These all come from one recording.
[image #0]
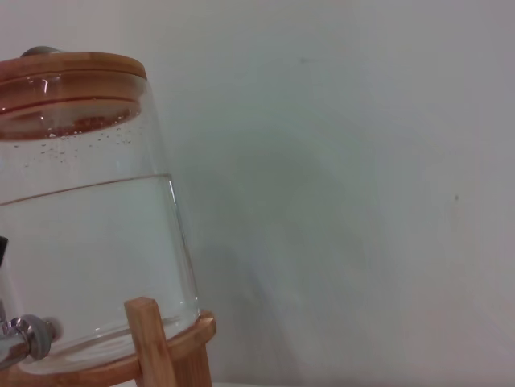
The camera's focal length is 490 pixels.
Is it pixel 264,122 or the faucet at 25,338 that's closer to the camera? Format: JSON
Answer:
{"estimate": "faucet at 25,338"}
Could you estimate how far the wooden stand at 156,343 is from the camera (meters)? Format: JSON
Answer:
{"estimate_m": 0.323}
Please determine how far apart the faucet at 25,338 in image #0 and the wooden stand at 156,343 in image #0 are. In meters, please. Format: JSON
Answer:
{"estimate_m": 0.095}
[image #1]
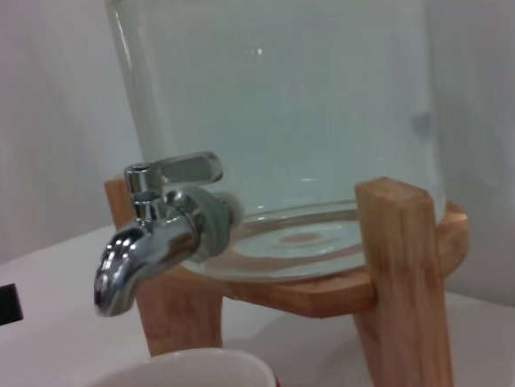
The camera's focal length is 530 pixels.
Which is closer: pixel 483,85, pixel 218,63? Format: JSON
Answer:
{"estimate": "pixel 218,63"}
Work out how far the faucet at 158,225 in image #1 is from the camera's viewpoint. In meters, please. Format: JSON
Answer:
{"estimate_m": 0.216}
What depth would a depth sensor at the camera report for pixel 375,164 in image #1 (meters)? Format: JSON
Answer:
{"estimate_m": 0.225}
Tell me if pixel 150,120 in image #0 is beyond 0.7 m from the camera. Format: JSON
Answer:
{"estimate": false}
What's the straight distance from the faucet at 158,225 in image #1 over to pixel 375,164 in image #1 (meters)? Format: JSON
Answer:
{"estimate_m": 0.093}
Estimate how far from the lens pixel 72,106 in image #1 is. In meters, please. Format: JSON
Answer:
{"estimate_m": 0.707}
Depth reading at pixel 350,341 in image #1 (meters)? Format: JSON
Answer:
{"estimate_m": 0.368}
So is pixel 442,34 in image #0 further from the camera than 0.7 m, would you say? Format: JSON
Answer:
{"estimate": false}
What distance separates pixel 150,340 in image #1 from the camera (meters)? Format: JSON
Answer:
{"estimate_m": 0.327}
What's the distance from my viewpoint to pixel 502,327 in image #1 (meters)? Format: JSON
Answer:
{"estimate_m": 0.355}
